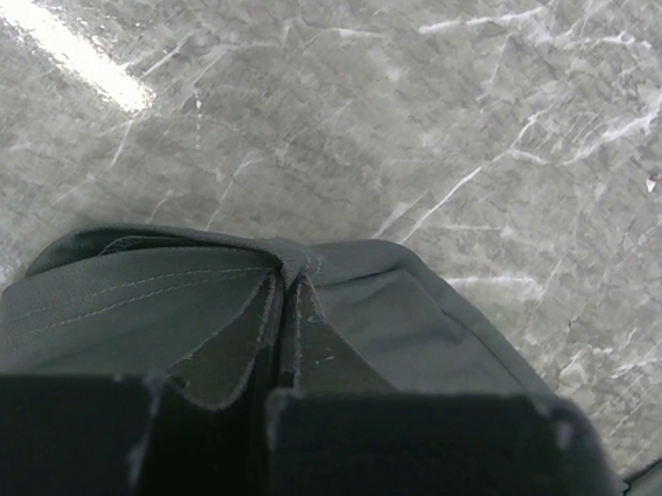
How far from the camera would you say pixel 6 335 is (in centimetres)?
20.0

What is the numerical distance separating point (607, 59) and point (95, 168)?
28.9 centimetres

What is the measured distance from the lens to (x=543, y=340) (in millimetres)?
327

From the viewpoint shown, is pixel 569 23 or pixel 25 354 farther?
pixel 569 23

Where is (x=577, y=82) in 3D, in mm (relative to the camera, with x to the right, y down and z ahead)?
(141, -95, 306)

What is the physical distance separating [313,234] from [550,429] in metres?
0.22

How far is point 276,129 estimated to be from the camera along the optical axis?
0.23 meters

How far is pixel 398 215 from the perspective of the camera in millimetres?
269

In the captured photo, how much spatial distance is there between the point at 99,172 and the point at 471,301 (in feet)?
0.66

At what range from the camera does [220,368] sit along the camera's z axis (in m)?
0.08

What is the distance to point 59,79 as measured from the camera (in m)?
0.19

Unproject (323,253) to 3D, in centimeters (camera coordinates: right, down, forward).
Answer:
(-0.4, 0.2, 25.1)

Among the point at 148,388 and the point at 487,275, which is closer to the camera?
the point at 148,388

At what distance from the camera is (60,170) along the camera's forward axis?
0.20 m

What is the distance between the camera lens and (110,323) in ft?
0.71

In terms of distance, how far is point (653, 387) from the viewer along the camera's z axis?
38.1 centimetres

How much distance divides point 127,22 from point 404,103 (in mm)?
130

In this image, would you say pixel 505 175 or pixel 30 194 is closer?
pixel 30 194

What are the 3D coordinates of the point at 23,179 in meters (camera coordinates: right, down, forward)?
(-0.115, -0.026, 0.195)

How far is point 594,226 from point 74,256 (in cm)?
28.9

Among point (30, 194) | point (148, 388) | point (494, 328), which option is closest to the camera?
point (148, 388)

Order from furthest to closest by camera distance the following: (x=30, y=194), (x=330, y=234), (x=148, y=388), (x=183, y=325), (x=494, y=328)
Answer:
(x=494, y=328)
(x=330, y=234)
(x=183, y=325)
(x=30, y=194)
(x=148, y=388)
